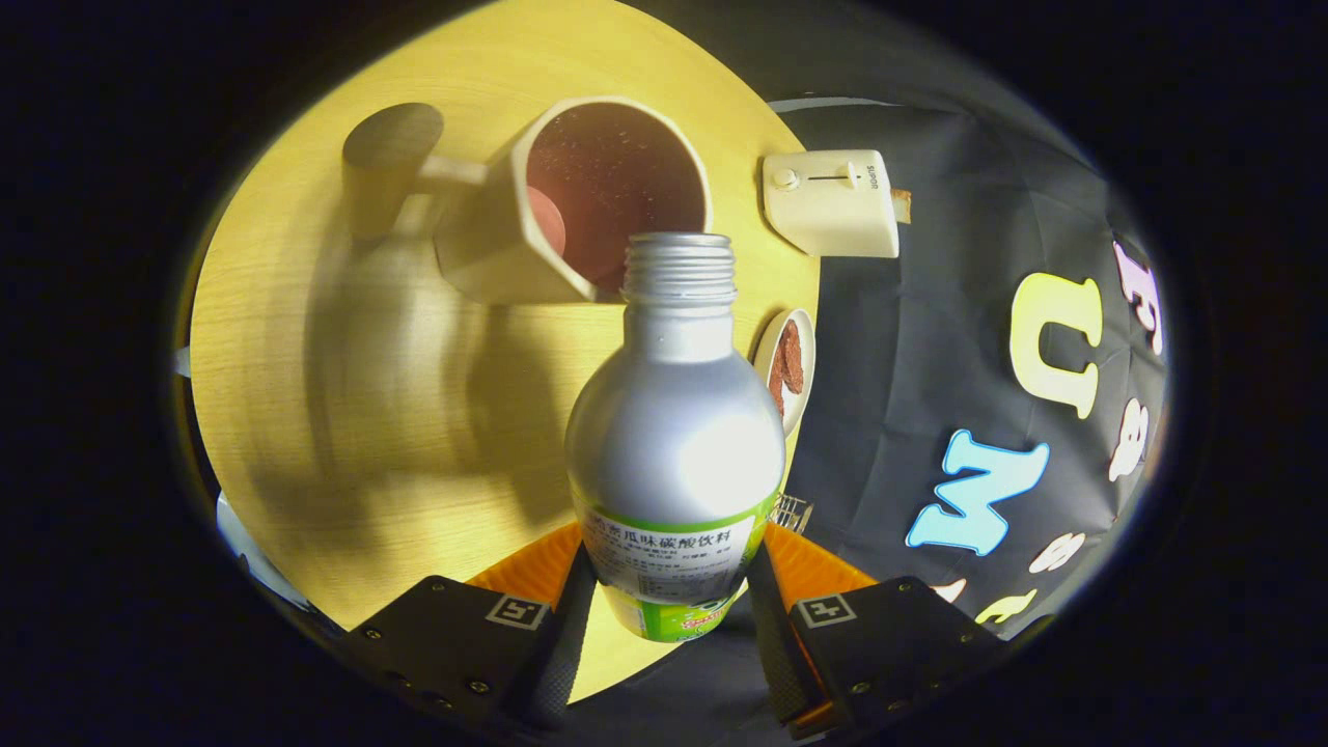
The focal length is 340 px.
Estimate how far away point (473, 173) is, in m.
0.074
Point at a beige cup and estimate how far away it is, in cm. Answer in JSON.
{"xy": [592, 180], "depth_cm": 15.1}
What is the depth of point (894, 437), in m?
0.583
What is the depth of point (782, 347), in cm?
43.0
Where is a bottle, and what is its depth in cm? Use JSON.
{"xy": [675, 429], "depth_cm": 7.5}
